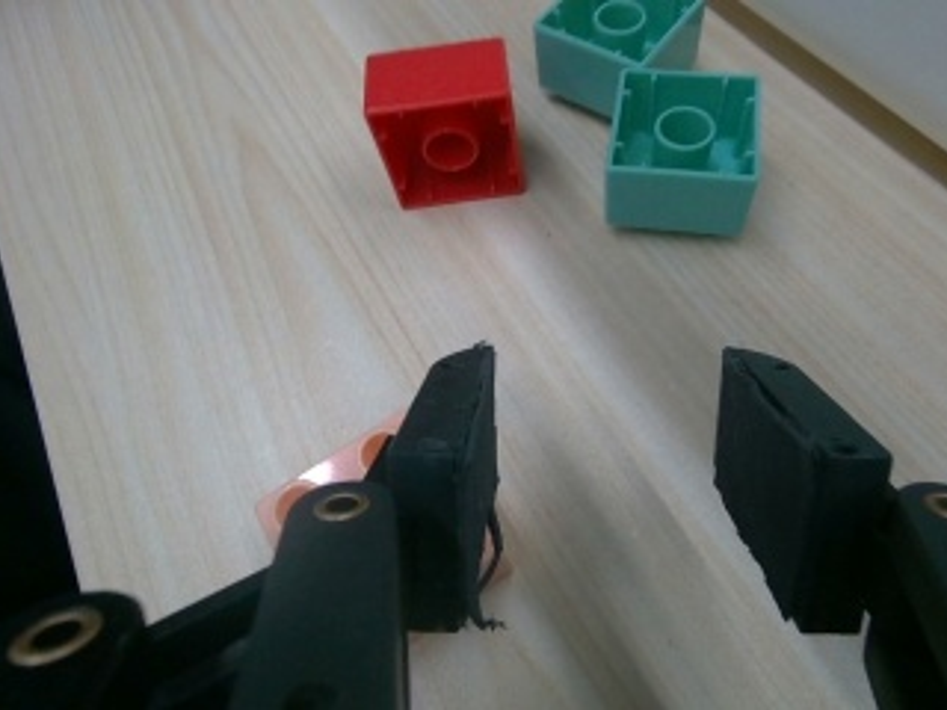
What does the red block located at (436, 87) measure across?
3.1 centimeters
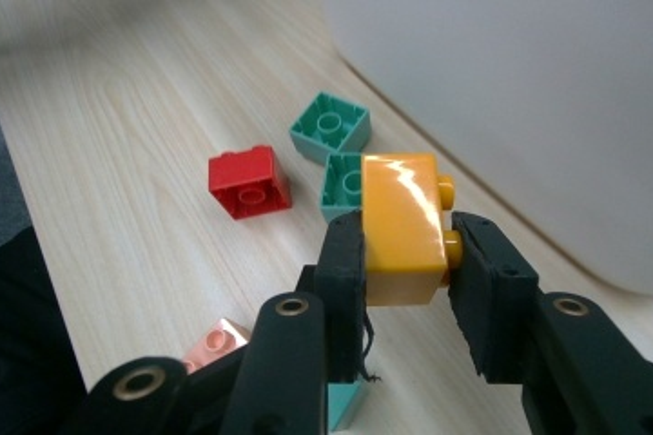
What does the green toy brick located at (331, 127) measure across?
3.7 centimeters
